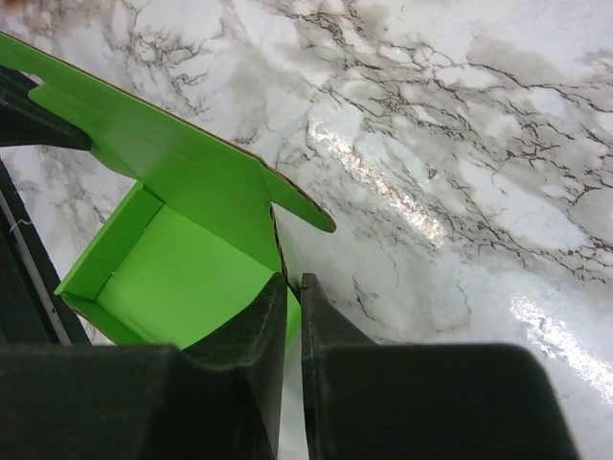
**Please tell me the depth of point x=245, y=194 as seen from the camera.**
Roughly 5.6 in from the viewpoint.

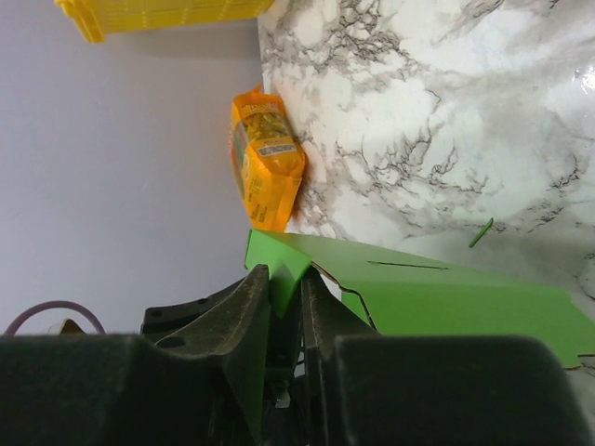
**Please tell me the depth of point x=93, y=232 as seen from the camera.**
Roughly 22.6 in from the viewpoint.

